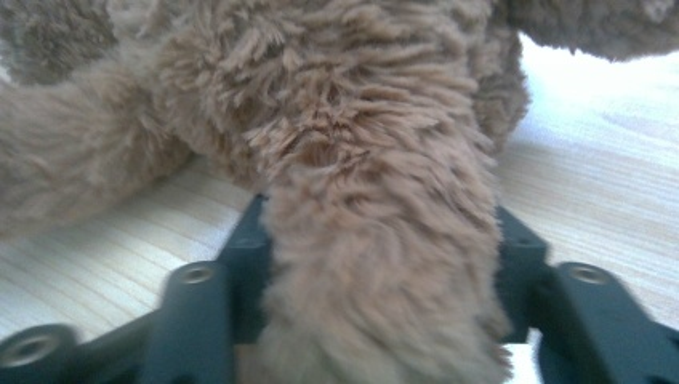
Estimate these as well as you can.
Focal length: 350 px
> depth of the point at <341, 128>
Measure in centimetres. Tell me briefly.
Depth: 7.5 cm.
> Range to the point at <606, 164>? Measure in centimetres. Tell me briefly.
Roughly 14.7 cm.
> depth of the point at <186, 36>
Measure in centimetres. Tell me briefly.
Roughly 8.6 cm from the viewpoint.
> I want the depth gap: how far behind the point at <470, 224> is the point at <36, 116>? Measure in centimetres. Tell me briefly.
About 3.1 cm.
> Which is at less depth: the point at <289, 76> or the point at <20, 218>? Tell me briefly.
The point at <289, 76>, I think.
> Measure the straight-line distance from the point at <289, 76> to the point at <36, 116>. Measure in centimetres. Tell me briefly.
Roughly 7.9 cm.
